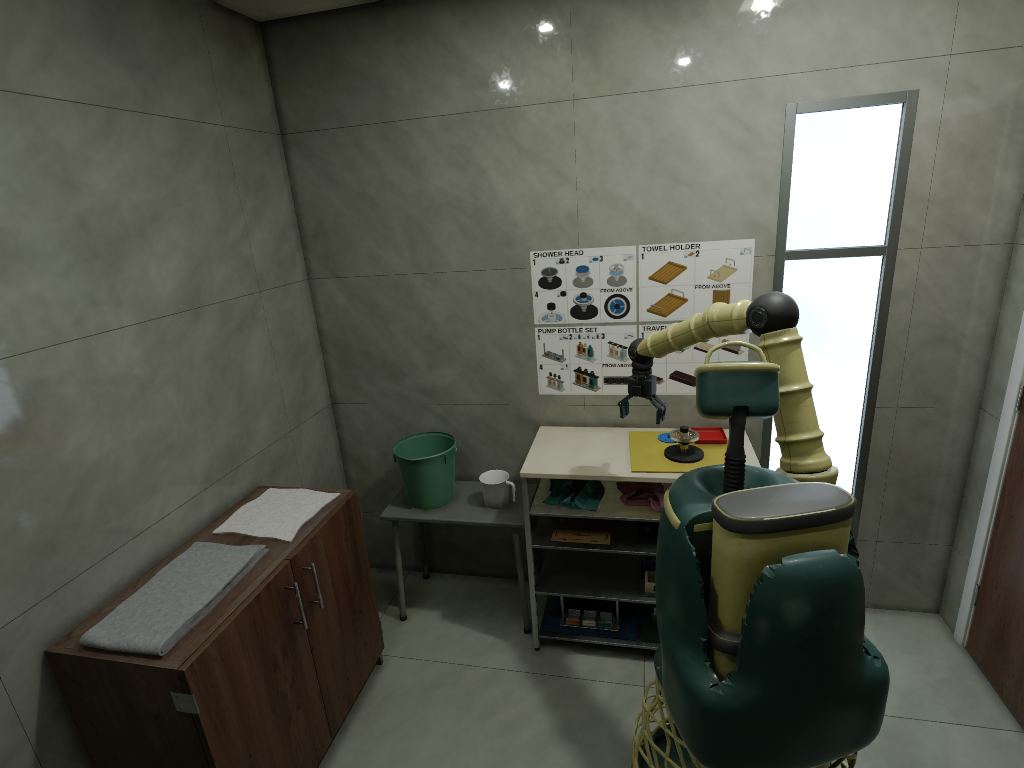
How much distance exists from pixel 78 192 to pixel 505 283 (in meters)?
1.406

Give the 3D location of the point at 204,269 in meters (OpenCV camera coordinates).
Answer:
(-1.061, -0.395, 1.907)

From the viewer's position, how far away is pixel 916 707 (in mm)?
1955

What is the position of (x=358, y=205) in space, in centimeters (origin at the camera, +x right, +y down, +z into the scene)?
(-64.9, -75.5, 233.7)

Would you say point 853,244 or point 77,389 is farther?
point 853,244

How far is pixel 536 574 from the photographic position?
2.677 meters

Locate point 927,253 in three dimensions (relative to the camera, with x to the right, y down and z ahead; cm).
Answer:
(146.1, -45.9, 194.4)

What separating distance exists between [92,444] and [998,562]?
2.968 m

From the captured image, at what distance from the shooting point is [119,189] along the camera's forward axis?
1.597 metres

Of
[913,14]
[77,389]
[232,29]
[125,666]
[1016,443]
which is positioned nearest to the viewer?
[125,666]

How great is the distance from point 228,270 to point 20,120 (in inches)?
28.71

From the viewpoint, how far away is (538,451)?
7.314ft

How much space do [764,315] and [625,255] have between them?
947 millimetres

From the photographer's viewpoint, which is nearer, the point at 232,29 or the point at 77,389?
the point at 77,389

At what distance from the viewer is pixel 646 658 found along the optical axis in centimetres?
225.0

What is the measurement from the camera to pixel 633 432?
2.317m

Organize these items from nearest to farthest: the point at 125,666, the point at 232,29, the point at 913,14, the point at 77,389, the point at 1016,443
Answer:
the point at 125,666
the point at 77,389
the point at 913,14
the point at 1016,443
the point at 232,29

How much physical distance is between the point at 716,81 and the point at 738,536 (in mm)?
1633

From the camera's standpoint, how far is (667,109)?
1975mm

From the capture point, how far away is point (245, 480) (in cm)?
210.2

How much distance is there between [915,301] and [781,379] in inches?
44.24

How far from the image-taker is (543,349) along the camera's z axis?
7.751ft
